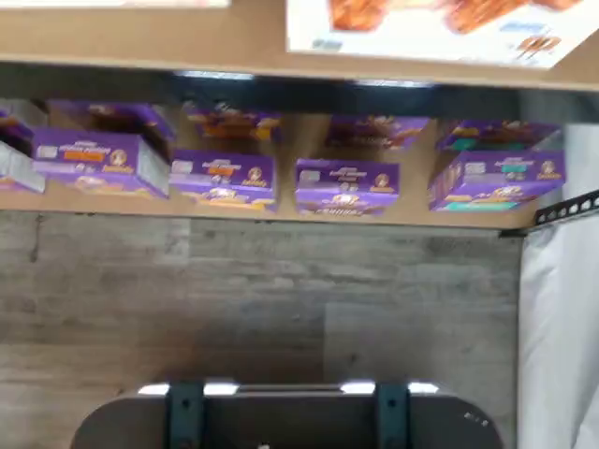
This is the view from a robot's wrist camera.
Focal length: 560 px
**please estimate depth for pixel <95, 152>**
roughly 76.0 centimeters

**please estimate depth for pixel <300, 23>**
roughly 27.3 centimeters

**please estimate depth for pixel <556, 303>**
roughly 96.0 centimeters

